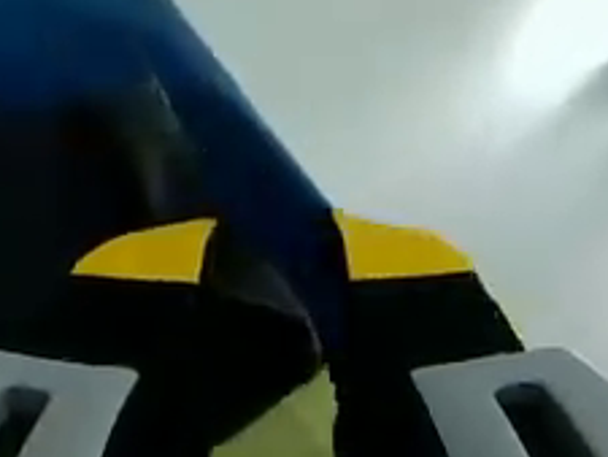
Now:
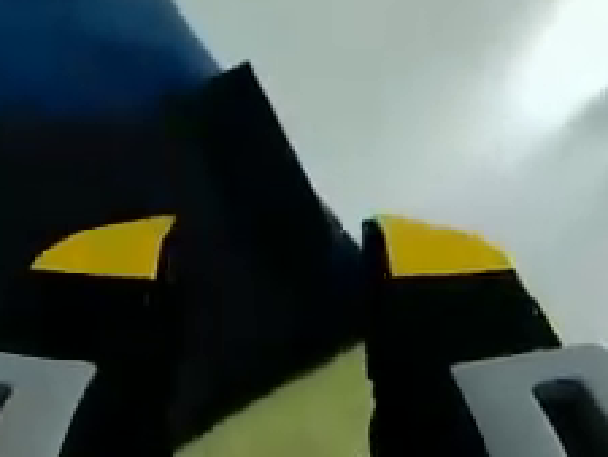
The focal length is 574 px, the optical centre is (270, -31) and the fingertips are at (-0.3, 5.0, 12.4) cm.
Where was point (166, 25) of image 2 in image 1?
[151, 2]
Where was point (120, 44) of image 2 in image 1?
[103, 21]
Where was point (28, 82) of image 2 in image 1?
[3, 66]
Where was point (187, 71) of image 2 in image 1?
[175, 51]
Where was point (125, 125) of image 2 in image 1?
[109, 111]
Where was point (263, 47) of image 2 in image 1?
[253, 22]
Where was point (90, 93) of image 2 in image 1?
[71, 76]
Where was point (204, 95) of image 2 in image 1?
[192, 77]
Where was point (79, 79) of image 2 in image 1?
[59, 62]
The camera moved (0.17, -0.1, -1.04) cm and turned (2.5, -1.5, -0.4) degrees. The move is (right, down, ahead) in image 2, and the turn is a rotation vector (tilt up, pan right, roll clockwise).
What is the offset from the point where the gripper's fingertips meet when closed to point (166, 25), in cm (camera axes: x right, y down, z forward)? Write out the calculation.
Same point in image 1: (151, 2)
Lens distortion: small
Without the rotation = (151, 2) rotated by (-2.5, 1.5, 0.4) degrees = (166, 26)
Disparity in y = 26 − 25 = 1 px, too small to triangulate
Depth ≈ 20.4 cm
Right of the camera = (x − centre x) × depth ÷ focal length = (166 − 270) × 20.4 ÷ 574 = -3.7 cm
Down from the camera = (y − centre y) × depth ÷ focal length = (25 − (-31)) × 20.4 ÷ 574 = 2.0 cm
From the fingertips = (right, down, depth) − fingertips = (-3.7, 2.0, 20.4) − (-0.3, 5.0, 12.4) = (-3.4, -3.0, 8.0) cm
Between the fingers? no
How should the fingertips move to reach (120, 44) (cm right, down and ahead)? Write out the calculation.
Same point in image 1: (103, 21)
Lens distortion: small
Without the rotation = (103, 21) rotated by (-2.5, 1.5, 0.4) degrees = (118, 45)
Disparity in x = 118 − 120 = -2 px, too small to triangulate
Depth ≈ 18.3 cm
Right of the camera ≈ -4.9 cm
Down from the camera ≈ 2.5 cm
From the fingertips = (right, down, depth) − fingertips = (-4.9, 2.5, 18.3) − (-0.3, 5.0, 12.4) = (-4.6, -2.5, 5.9) cm
Between the fingers? no
